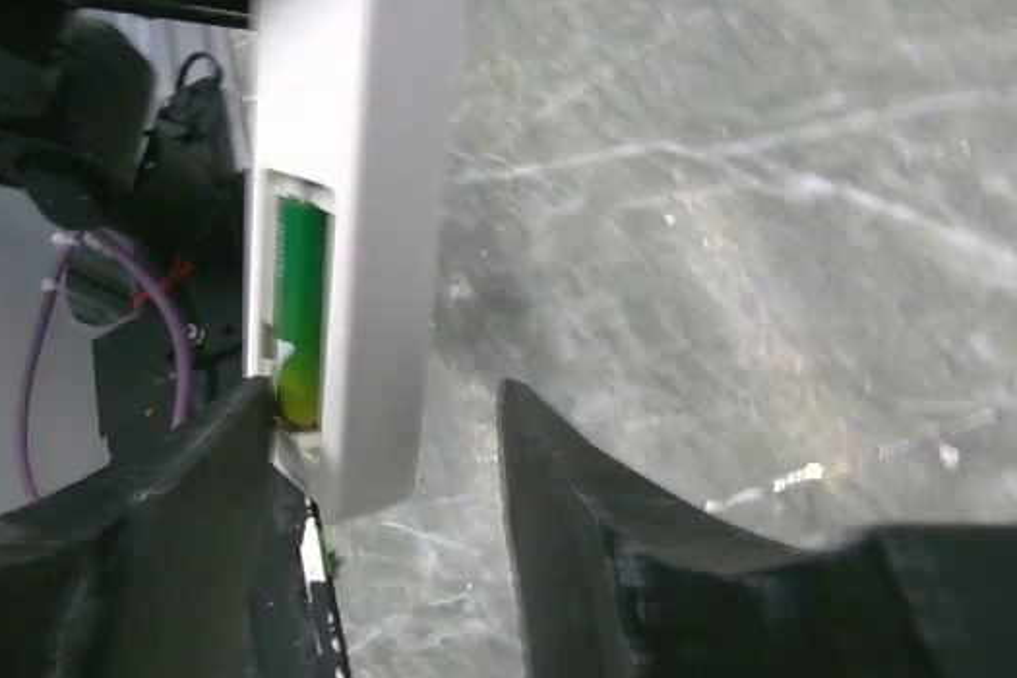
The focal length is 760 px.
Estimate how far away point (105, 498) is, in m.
0.087
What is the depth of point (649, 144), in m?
0.367
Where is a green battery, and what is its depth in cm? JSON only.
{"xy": [301, 221], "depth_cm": 13.4}
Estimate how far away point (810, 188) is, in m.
0.328
